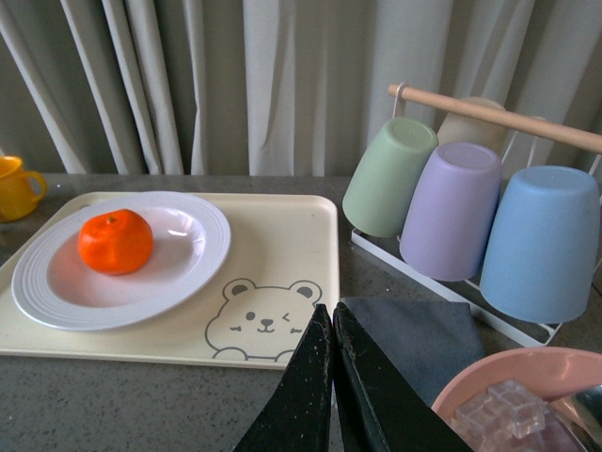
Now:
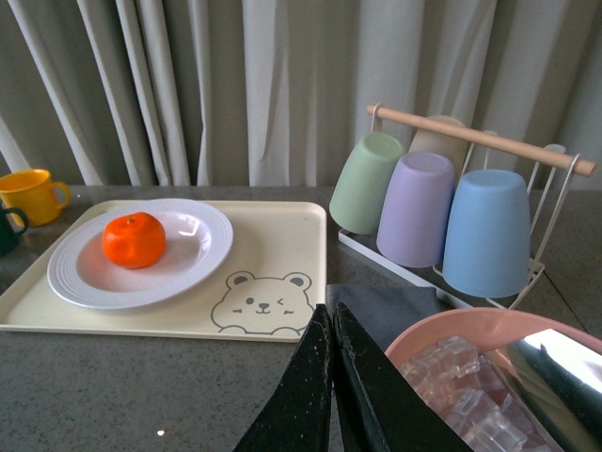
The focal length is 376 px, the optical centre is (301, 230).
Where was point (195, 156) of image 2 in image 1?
[188, 142]
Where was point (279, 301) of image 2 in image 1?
[285, 317]
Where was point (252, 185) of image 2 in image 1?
[252, 174]
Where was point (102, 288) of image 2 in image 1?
[77, 302]
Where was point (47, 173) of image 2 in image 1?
[19, 161]
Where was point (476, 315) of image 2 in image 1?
[537, 357]
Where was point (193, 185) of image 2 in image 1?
[186, 174]
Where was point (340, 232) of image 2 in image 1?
[354, 231]
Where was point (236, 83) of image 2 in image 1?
[234, 58]
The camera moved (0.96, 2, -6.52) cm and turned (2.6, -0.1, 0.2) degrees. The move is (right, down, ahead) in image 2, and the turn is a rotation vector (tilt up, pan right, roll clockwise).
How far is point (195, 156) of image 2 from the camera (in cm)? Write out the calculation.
Same point in image 1: (188, 142)
Lens distortion: small
Corrected for the turn = (188, 142) rotated by (-2.6, 0.1, -0.2) degrees = (190, 160)
Parallax in x = 190 - 195 = -5 px, too small to triangulate
Estimated depth: about 66.4 cm
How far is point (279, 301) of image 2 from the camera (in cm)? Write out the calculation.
Same point in image 1: (285, 317)
Lens distortion: small
Corrected for the turn = (285, 317) rotated by (-2.6, 0.1, -0.2) degrees = (286, 335)
Parallax in y = 335 - 301 = 34 px
Pixels from centre = 335 - 230 = 105 px
Depth = (focal length * move down - pixels from centre * move ahead) / parallax = (376 * 2 - 105 * (-6.52)) / 34 = (752 - (-684.6)) / 34 = 1436.6 / 34 = 42.3 cm
